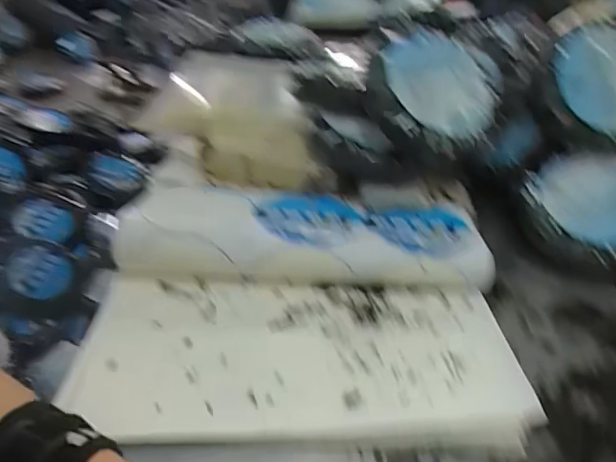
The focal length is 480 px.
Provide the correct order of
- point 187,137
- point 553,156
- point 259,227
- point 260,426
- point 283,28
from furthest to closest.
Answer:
point 283,28 → point 187,137 → point 553,156 → point 259,227 → point 260,426

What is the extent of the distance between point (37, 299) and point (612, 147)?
121.6 centimetres

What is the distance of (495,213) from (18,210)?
1171 millimetres

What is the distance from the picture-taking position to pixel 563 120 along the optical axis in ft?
2.161

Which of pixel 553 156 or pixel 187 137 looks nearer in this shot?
pixel 553 156

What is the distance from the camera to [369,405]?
44.9cm

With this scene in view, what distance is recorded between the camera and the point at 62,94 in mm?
2376

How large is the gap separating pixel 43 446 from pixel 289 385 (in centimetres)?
22.5

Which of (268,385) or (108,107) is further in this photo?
(108,107)

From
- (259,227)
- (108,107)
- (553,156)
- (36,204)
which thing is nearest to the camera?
(259,227)

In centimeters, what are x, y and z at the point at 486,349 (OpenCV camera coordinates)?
(19.0, 12.7, 49.8)

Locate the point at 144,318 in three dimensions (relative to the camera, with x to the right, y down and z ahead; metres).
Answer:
(-0.176, 0.095, 0.530)

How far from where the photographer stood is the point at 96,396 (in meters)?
0.454

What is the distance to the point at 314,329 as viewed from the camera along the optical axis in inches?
20.73

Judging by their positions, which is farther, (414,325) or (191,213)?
(191,213)

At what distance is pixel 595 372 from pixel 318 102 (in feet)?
1.652

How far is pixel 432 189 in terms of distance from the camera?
2.373 ft

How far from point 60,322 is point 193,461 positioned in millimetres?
911

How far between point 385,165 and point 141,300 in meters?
0.353

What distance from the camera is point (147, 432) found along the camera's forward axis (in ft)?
1.410

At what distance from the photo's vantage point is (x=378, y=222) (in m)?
0.610

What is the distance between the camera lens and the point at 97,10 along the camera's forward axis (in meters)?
2.420

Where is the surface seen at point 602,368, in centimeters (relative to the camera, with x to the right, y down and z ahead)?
(32.2, 15.0, 50.2)
